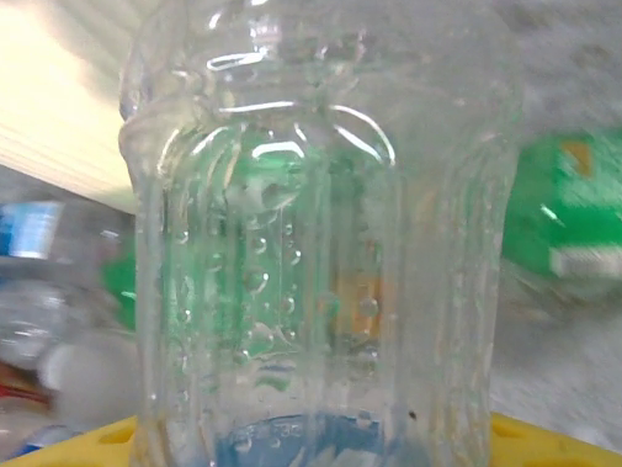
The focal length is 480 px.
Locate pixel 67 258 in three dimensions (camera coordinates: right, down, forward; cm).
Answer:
(-16.2, 1.6, 31.6)

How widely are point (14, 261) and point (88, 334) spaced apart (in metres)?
0.103

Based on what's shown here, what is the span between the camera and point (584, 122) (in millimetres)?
245

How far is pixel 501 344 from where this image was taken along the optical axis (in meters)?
0.226

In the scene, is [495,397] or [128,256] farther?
[128,256]

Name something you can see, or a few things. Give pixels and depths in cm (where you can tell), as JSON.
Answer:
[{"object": "green bottle", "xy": [601, 216], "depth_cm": 17.1}, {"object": "clear bottle", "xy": [318, 264]}]

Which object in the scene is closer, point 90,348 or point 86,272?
point 90,348

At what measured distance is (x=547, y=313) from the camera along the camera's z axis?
222mm

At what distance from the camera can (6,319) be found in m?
0.299

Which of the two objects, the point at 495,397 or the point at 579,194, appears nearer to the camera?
the point at 579,194

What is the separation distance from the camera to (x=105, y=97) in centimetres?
22.9

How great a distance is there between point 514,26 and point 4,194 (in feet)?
1.457

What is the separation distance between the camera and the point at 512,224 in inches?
7.52

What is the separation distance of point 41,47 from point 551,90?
0.245 m

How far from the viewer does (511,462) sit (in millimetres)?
68

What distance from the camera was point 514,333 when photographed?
0.739 feet

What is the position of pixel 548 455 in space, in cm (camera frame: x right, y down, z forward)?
(3.5, 3.3, 7.0)

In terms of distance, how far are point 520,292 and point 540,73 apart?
0.122 metres
